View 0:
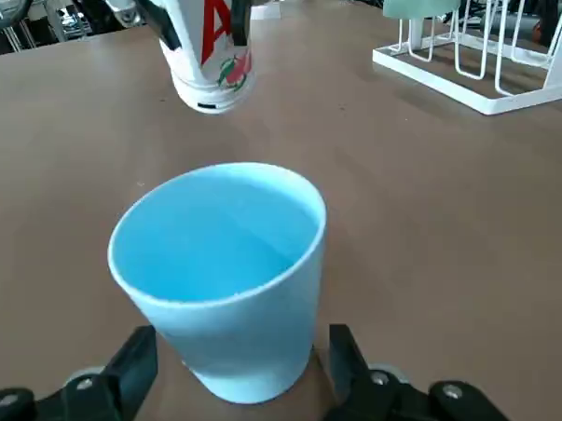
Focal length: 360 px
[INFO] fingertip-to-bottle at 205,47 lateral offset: left 22 millimetres
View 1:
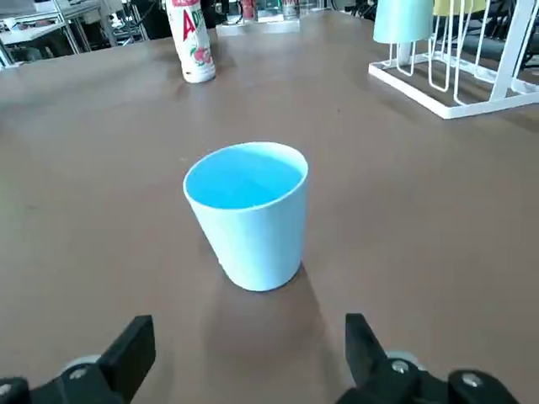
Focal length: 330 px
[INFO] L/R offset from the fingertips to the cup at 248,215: left 3 millimetres
